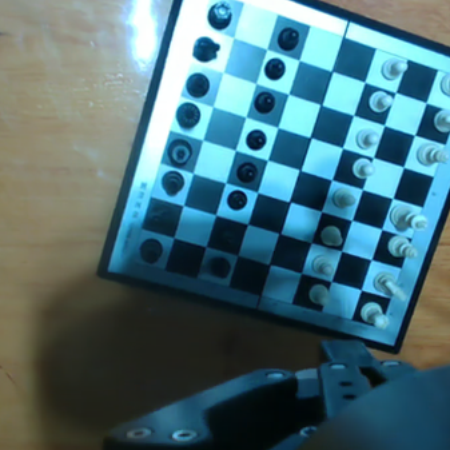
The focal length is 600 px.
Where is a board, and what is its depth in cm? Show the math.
Position in the image: (250, 151)
Edges: (257, 313), (343, 11)
Apparent size = sqrt((343 - 257)^2 + (313 - 11)^2) = 314 px
True size: about 20.7 cm
Depth = focal length * true size / apparent size = 600 * 20.7 / 314 = 39.6 cm
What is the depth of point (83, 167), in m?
0.40
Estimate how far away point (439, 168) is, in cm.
41.5
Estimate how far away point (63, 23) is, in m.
0.38
